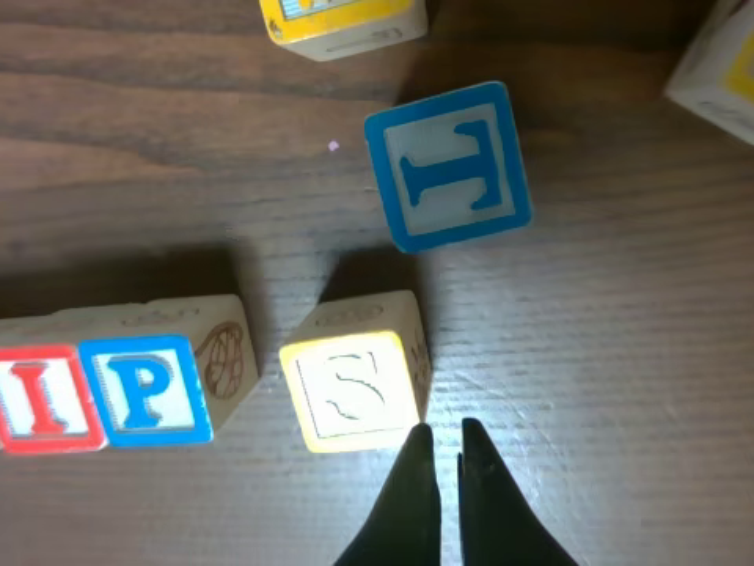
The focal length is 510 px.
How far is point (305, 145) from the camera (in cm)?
13.7
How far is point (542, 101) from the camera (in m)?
0.129
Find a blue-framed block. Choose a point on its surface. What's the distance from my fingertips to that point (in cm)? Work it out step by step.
Where the fingertips would meet: at (433, 468), depth ≈ 9.5 cm
Blue-framed block: at (465, 117), depth ≈ 10.2 cm
Ahead = object depth - fingertip depth = 10.2 - 9.5 = 0.7 cm
Right of the fingertips ≈ 0.6 cm
Down from the fingertips ≈ -6.8 cm
Total distance = √(ahead² + right² + down²) = √(0.7² + 0.6² + (-6.8)²) = 6.9 cm
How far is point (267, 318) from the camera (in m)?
0.152
